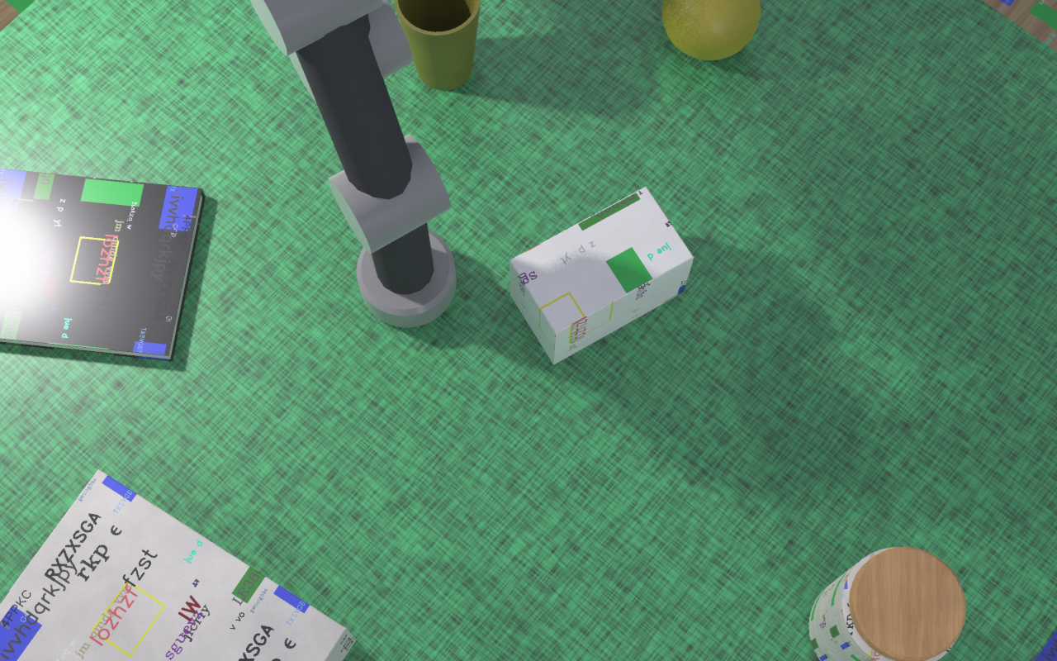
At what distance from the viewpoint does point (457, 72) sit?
3.815ft

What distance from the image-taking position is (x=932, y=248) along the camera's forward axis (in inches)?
45.12

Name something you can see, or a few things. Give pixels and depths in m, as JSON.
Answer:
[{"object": "box", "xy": [599, 274], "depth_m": 1.057}]

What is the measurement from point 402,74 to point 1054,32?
3.642 feet

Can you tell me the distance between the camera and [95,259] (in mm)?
1124

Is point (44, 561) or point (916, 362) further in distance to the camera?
point (916, 362)

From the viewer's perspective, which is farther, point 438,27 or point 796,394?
point 438,27

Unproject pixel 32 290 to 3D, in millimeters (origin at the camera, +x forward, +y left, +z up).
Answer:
(1115, 390, 31)

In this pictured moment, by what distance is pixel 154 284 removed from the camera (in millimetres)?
1117

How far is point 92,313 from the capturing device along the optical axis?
3.639ft

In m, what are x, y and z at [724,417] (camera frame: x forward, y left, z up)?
(1.099, -0.152, -0.067)

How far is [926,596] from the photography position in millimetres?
914

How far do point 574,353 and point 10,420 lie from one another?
17.31 inches

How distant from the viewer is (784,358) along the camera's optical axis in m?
1.115

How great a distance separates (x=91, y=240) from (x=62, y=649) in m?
0.329

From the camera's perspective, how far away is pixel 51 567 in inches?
39.26

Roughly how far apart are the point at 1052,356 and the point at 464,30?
20.73 inches

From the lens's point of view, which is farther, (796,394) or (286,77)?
(286,77)
